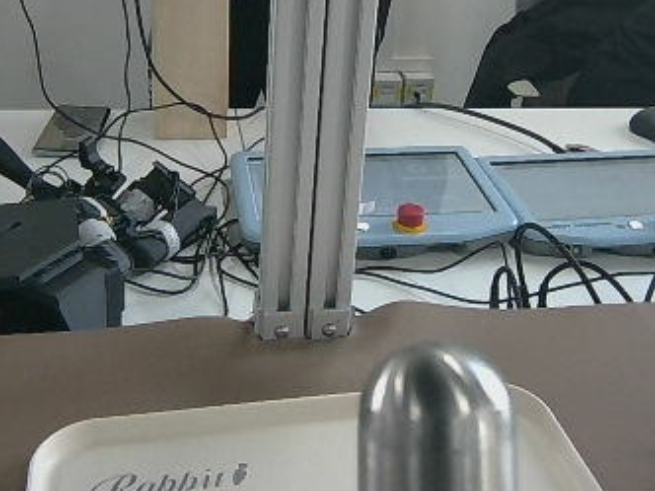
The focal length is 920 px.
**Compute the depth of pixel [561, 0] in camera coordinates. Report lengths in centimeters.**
197.2 centimeters.

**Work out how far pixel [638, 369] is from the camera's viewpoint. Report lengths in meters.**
0.642 meters.

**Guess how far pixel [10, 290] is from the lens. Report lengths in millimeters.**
664 millimeters.

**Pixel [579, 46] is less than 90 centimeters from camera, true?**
No.

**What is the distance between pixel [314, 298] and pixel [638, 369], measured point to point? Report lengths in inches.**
9.1 inches.

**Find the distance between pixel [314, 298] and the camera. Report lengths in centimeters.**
63.1 centimeters.

